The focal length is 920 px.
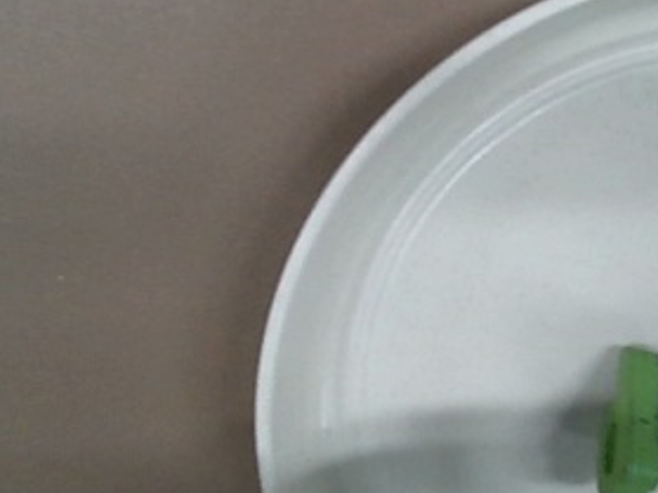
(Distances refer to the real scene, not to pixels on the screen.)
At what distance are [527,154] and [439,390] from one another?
0.058 meters

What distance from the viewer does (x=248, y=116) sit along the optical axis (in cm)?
20.0

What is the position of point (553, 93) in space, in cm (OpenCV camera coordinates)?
(4.5, -3.1, 18.1)

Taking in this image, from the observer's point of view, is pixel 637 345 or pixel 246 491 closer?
pixel 637 345

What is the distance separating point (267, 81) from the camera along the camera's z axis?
198 millimetres

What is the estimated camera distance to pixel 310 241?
181 millimetres

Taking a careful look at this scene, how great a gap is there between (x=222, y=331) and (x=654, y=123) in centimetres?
10.7

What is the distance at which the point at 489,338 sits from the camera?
20.3 centimetres

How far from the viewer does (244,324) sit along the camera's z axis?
21.4cm

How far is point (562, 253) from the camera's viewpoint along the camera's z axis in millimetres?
196

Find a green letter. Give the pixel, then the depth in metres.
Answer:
(630, 428), 0.191 metres

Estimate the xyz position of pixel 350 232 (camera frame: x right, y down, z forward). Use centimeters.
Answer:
(0.5, -0.3, 18.6)

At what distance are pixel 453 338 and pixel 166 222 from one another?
0.068 m

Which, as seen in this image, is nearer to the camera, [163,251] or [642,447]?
[642,447]

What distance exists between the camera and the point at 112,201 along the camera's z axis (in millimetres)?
209

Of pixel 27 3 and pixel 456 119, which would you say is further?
pixel 27 3

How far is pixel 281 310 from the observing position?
0.608 ft

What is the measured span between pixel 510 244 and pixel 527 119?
28mm
